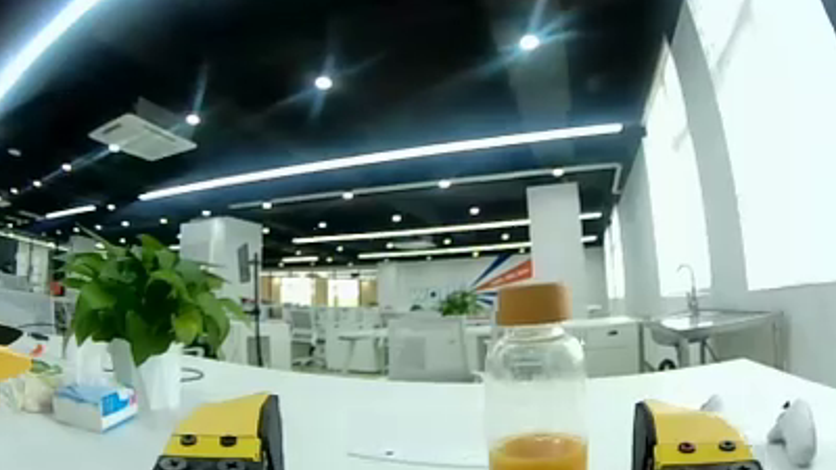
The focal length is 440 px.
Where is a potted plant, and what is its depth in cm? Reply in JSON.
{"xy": [147, 301], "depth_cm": 57.9}
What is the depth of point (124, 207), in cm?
503.8
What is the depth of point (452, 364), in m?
2.555
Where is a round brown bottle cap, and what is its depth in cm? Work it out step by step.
Position in the image: (538, 301)
Edge pixels: (498, 303), (569, 303)
Span in the image = 569 − 498 = 71 px
Actual span ≈ 4.4 cm
Depth = focal length × actual span ÷ span in the image = 440 × 4.4 ÷ 71 = 27.3 cm
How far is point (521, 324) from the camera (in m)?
0.259
